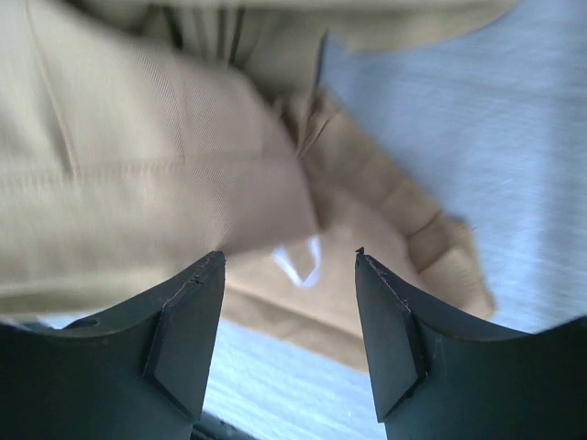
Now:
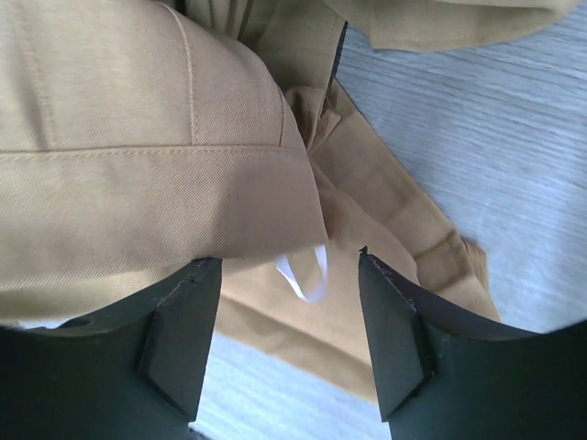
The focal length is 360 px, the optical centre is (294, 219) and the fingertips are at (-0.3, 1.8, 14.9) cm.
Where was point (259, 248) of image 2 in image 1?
[254, 245]
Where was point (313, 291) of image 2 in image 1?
[309, 278]
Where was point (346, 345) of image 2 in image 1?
[352, 326]
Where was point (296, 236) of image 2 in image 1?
[289, 232]
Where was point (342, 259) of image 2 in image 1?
[335, 248]
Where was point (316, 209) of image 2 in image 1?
[307, 205]
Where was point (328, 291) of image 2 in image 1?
[324, 278]
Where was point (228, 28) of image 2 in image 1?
[220, 51]
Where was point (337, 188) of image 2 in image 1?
[329, 181]
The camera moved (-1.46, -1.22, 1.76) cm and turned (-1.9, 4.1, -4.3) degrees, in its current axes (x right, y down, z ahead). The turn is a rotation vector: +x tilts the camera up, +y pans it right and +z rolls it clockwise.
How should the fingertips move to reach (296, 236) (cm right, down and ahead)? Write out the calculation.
Match in image 1: (289, 232)
Lens distortion: small
Corrected for the turn = (289, 232) rotated by (1.9, -4.1, 4.3) degrees = (263, 219)
Shift in x = 263 - 296 = -33 px
Pixels from centre = 263 - 294 = -31 px
Depth = (focal length · move right - pixels from centre · move ahead) / shift = (360 · (-1.46) - (-31) · 1.76) / (-33) = (-525.6 - (-54.56)) / (-33) = -471.04 / (-33) = 14.3 cm
Right of the camera = (x - centre x) · depth / focal length = (296 - 294) · 14.3 / 360 = 0.1 cm
Down from the camera = (y - centre y) · depth / focal length = (236 - 219) · 14.3 / 360 = 0.7 cm
Offset = (right, down, depth) - fingertips = (0.1, 0.7, 14.3) - (-0.3, 1.8, 14.9) = (0.4, -1.1, -0.6) cm
Between the fingers? maybe
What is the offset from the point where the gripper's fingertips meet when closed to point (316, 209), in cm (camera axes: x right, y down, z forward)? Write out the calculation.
Match in image 1: (307, 205)
Lens distortion: small
Corrected for the turn = (307, 205) rotated by (1.9, -4.1, 4.3) degrees = (283, 193)
Shift in x = 283 - 316 = -33 px
Pixels from centre = 283 - 294 = -11 px
Depth = (focal length · move right - pixels from centre · move ahead) / shift = (360 · (-1.46) - (-11) · 1.76) / (-33) = (-525.6 - (-19.36)) / (-33) = -506.24 / (-33) = 15.3 cm
Right of the camera = (x - centre x) · depth / focal length = (316 - 294) · 15.3 / 360 = 0.9 cm
Down from the camera = (y - centre y) · depth / focal length = (209 - 219) · 15.3 / 360 = -0.4 cm
Offset = (right, down, depth) - fingertips = (0.9, -0.4, 15.3) - (-0.3, 1.8, 14.9) = (1.2, -2.2, 0.4) cm
Between the fingers? no
